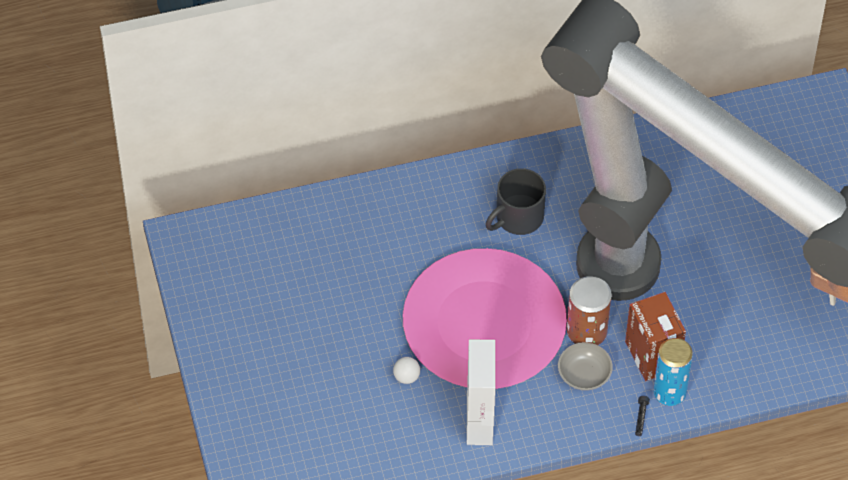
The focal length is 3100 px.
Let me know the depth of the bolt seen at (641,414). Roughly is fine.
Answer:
4.9 m
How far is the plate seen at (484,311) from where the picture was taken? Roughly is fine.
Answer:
5.0 m
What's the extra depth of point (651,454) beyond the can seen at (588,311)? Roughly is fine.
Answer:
0.9 m
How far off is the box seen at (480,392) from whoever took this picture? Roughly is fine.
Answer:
4.8 m
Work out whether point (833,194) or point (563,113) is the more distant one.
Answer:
point (563,113)
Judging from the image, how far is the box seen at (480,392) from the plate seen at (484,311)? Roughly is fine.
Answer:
0.3 m
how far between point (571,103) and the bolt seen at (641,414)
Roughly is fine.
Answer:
0.7 m
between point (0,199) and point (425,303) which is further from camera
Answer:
point (0,199)
